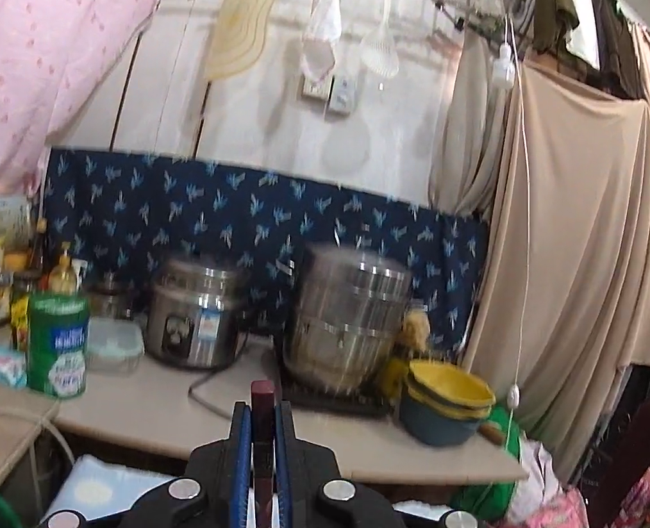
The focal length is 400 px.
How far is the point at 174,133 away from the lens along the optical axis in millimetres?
1154

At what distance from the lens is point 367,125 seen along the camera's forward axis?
1.28 meters

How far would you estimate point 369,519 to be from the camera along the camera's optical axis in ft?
0.21

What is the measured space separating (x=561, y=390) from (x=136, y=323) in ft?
4.76

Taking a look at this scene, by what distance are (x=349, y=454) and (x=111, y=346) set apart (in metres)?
0.56

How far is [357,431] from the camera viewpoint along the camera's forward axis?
82.8 cm

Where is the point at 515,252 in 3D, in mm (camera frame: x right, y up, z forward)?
(608, 49, 1157)

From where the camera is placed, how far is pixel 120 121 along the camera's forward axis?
1.11 m

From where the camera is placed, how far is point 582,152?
1123 millimetres

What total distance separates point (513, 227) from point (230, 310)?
0.89 metres

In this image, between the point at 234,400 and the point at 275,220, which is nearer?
the point at 234,400

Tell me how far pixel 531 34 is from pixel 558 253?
2.576ft

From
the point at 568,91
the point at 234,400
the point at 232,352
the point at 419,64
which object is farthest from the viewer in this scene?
the point at 419,64

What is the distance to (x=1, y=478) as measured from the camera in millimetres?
332

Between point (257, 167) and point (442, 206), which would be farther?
point (442, 206)

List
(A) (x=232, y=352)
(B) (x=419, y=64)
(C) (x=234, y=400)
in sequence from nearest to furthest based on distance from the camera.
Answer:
(C) (x=234, y=400) < (A) (x=232, y=352) < (B) (x=419, y=64)

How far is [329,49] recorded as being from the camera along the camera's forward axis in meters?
0.95

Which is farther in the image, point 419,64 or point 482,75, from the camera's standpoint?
point 419,64

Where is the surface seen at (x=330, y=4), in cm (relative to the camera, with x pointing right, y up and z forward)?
(4.7, 74.9, 96.2)

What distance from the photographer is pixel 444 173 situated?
1311 mm

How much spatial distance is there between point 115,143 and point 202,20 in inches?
20.39

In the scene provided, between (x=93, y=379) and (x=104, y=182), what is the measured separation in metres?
0.63

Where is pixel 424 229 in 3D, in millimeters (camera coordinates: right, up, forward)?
(322, 116, 1252)
